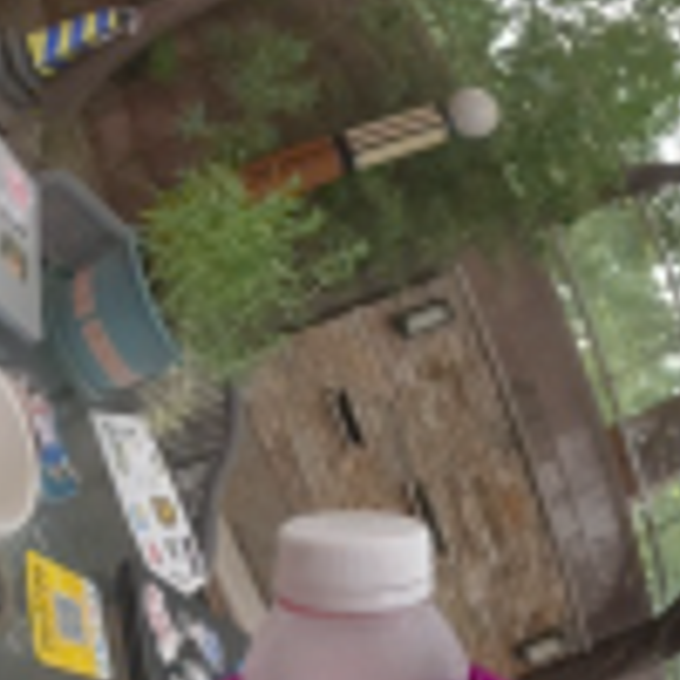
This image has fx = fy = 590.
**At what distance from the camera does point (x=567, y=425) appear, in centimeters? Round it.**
That's 327 cm.

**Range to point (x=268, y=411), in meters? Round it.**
About 3.26 m.

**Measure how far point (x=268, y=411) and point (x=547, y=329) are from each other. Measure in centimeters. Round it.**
Around 164 cm, point to point.

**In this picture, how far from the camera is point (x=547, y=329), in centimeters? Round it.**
Its depth is about 326 cm.

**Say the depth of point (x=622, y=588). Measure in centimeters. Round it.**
326 cm, roughly.

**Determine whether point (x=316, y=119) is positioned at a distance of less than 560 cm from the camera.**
Yep.

